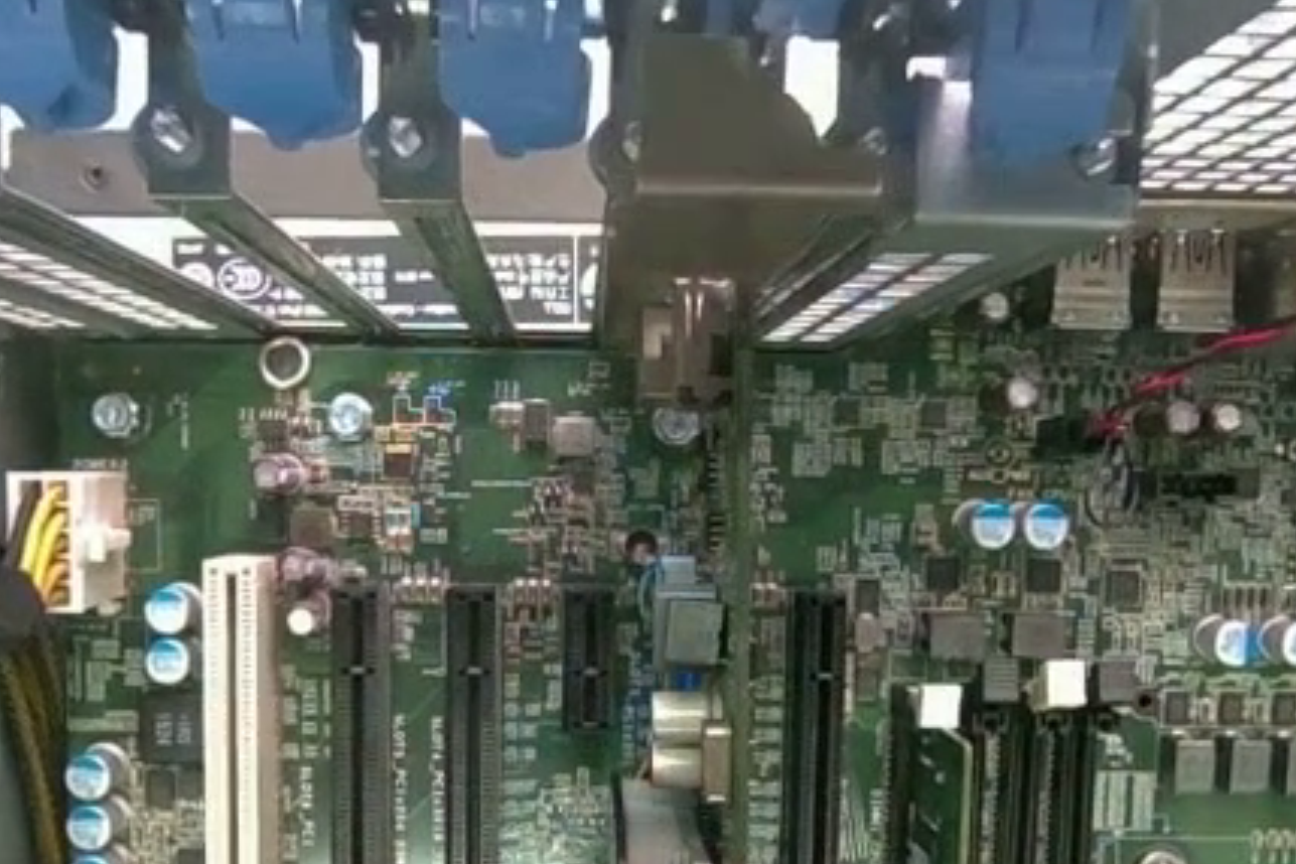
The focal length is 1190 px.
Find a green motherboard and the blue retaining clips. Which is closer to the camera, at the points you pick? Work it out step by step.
Green motherboard: at (457, 433), depth ~ 21.3 cm
Blue retaining clips: at (276, 25), depth ~ 8.9 cm
Compare the depths: 8.9 < 21.3
Answer: blue retaining clips
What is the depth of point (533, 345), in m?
0.21
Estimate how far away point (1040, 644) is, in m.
0.21
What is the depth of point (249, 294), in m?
0.18
